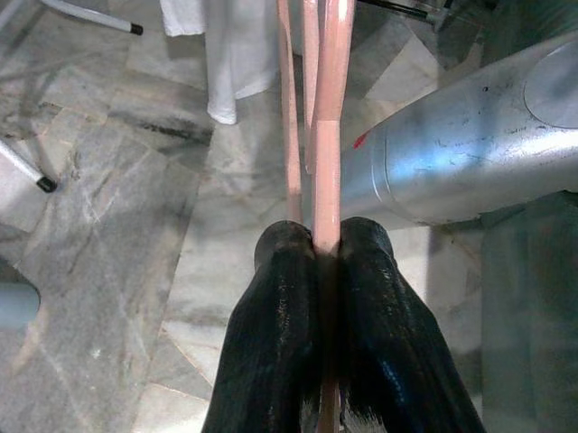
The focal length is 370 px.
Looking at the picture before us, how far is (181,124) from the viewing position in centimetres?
89.4

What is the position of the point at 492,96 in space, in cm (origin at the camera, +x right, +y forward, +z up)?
(12.0, 21.7, 7.1)

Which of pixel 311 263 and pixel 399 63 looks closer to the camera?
pixel 311 263

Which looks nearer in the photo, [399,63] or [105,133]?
[105,133]

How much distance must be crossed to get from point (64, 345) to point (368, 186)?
0.69 m

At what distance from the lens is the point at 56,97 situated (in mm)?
884

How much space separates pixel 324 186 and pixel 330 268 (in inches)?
0.75

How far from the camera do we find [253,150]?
2.932ft

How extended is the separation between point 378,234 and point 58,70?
3.595 feet

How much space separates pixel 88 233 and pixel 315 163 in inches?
32.10

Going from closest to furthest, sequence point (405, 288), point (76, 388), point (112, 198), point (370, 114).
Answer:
point (405, 288), point (76, 388), point (112, 198), point (370, 114)

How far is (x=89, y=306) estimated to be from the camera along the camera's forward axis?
71.7 centimetres

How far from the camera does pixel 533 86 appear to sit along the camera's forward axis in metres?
0.20

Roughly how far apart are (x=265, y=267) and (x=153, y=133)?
896 mm

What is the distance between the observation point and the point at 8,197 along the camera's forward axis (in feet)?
2.56

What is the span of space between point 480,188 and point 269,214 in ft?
2.05

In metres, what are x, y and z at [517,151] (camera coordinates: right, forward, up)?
(0.131, 0.211, 0.038)

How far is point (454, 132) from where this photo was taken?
0.23m

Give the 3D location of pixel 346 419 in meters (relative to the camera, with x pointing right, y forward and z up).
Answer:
(0.010, 0.066, -0.037)

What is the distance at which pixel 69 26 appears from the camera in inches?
38.17

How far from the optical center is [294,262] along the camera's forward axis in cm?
7.0

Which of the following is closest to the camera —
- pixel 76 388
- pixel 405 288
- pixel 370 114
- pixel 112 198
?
pixel 405 288

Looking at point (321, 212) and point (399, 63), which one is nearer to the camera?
point (321, 212)
